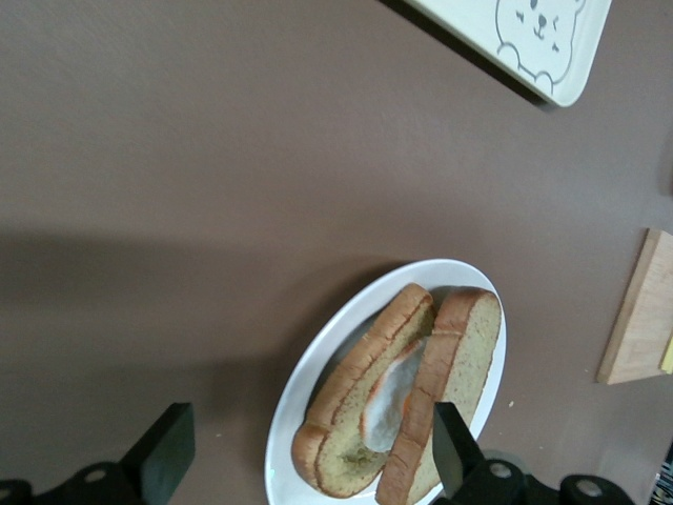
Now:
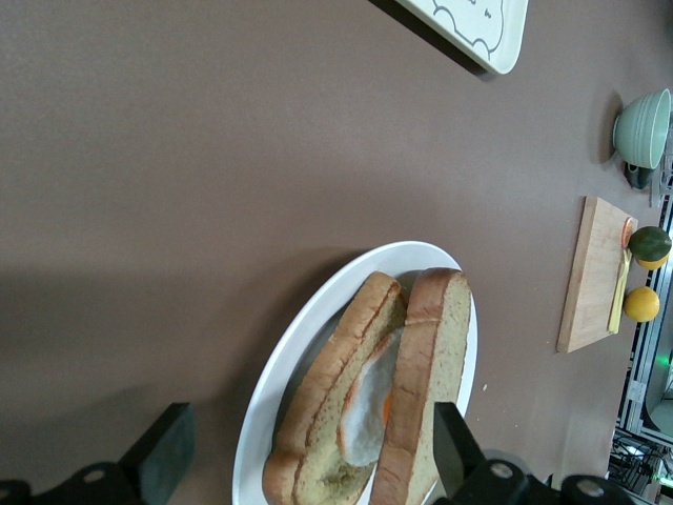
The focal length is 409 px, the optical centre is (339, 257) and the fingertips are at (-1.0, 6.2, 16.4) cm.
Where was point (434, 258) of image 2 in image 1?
[470, 276]
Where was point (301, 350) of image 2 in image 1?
[338, 342]
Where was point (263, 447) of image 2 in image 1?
[296, 419]
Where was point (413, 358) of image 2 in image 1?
[434, 364]
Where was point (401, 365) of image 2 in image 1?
[422, 369]
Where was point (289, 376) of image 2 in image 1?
[326, 363]
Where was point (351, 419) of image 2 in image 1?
[374, 408]
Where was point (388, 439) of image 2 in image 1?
[402, 431]
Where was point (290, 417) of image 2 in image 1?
[321, 398]
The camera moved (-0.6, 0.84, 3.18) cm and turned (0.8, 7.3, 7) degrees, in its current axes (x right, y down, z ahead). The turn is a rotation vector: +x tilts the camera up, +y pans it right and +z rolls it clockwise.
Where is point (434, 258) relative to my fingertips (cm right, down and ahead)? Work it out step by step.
Same point in image 1: (470, 276)
Lens distortion: small
Without the rotation = (470, 276) rotated by (-0.8, -7.3, -7) degrees = (416, 269)
Disparity in x = 416 − 434 = -18 px
Pixels from centre = 416 − 339 = 77 px
Depth = (focal length × move right − pixels from centre × move ahead) ÷ disparity = (409 × (-0.6) − 77 × 3.18) ÷ (-18) = (-245.4 − 244.86) ÷ (-18) = -490.26 ÷ (-18) = 27.2 cm
Right of the camera = (x − centre x) × depth ÷ focal length = (434 − 339) × 27.2 ÷ 409 = 6.3 cm
Down from the camera = (y − centre y) × depth ÷ focal length = (258 − 257) × 27.2 ÷ 409 = 0.1 cm
Offset = (right, down, depth) − fingertips = (6.3, 0.1, 27.2) − (-1.0, 6.2, 16.4) = (7.3, -6.1, 10.8) cm
Between the fingers? no
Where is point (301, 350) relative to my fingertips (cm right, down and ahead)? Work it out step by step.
Same point in image 1: (338, 342)
Lens distortion: small
Without the rotation = (338, 342) rotated by (-0.8, -7.3, -7) degrees = (297, 351)
Disparity in x = 297 − 301 = -4 px, too small to triangulate
Estimated depth ≈ 20.7 cm
Right of the camera = (x − centre x) × depth ÷ focal length = (301 − 339) × 20.7 ÷ 409 = -1.9 cm
Down from the camera = (y − centre y) × depth ÷ focal length = (350 − 257) × 20.7 ÷ 409 = 4.7 cm
Offset = (right, down, depth) − fingertips = (-1.9, 4.7, 20.7) − (-1.0, 6.2, 16.4) = (-0.9, -1.5, 4.3) cm
Between the fingers? no
